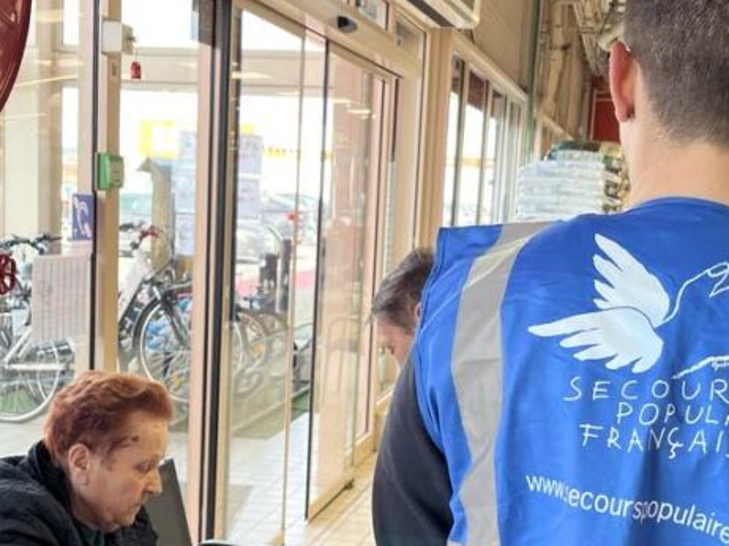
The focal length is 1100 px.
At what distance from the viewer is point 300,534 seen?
5588 millimetres

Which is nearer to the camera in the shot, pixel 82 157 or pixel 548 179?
pixel 82 157

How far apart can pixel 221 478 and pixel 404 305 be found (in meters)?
1.74

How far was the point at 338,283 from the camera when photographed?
651 centimetres

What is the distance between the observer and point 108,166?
3.13 meters

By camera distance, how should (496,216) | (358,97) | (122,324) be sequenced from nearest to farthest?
(122,324), (358,97), (496,216)

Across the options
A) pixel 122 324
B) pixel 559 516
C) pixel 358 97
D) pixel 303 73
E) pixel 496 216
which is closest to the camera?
pixel 559 516

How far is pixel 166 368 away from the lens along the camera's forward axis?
15.0ft

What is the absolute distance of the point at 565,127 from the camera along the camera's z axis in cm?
1590

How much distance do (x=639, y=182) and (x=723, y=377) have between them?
26cm

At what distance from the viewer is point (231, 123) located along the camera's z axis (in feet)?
14.3

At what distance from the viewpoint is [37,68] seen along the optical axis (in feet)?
10.4

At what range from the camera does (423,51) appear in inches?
300

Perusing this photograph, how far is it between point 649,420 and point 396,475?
0.91 ft

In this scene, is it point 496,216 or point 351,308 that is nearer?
point 351,308

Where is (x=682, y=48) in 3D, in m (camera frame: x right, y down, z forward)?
(0.29, -0.20, 1.04)

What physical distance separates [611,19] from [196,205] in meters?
8.99

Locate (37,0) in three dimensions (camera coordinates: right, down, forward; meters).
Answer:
(-0.92, -0.76, 3.17)

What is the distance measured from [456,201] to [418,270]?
618 centimetres

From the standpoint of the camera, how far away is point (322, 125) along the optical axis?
548cm

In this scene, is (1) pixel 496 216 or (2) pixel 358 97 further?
(1) pixel 496 216

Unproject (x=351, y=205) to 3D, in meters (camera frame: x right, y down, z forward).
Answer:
(-0.08, -0.40, 6.79)

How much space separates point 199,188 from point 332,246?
6.48ft
